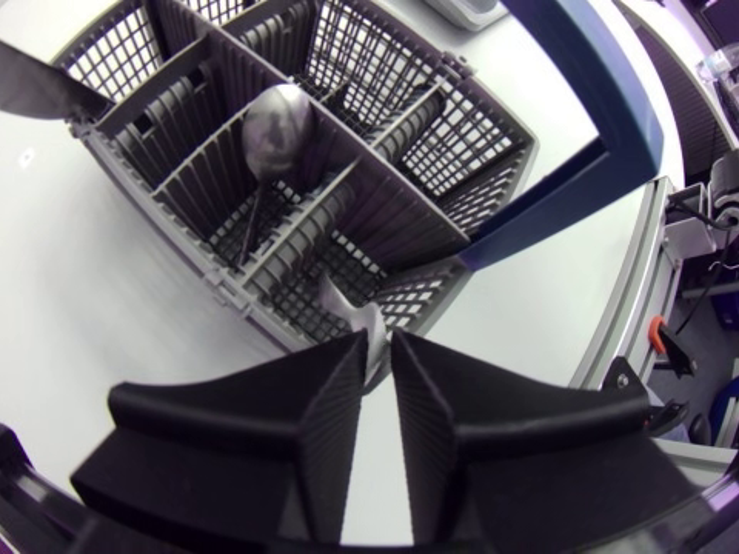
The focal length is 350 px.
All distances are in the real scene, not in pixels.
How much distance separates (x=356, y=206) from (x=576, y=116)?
337mm

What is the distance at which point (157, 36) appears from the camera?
14.1cm

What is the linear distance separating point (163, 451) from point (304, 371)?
0.106ft

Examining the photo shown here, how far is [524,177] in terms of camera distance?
147mm

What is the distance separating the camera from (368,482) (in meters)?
0.23

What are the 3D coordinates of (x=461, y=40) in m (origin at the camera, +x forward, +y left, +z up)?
(0.298, -0.096, 0.248)

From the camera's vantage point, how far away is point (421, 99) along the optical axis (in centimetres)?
15.0

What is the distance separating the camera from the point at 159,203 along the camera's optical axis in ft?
0.36

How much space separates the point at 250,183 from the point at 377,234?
0.08 meters

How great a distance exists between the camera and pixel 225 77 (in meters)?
0.14

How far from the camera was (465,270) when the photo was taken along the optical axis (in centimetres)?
13.2

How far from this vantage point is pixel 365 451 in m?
0.23

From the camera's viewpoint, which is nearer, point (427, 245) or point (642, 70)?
point (427, 245)

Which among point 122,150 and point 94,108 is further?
point 122,150

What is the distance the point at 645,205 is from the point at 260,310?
46.1 centimetres

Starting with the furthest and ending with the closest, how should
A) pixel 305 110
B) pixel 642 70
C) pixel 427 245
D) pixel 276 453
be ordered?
pixel 642 70
pixel 427 245
pixel 305 110
pixel 276 453

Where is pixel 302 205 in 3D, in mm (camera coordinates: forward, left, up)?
(135, 27, 28)

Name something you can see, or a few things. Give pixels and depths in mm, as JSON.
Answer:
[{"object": "spoon", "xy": [276, 131], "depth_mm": 124}]
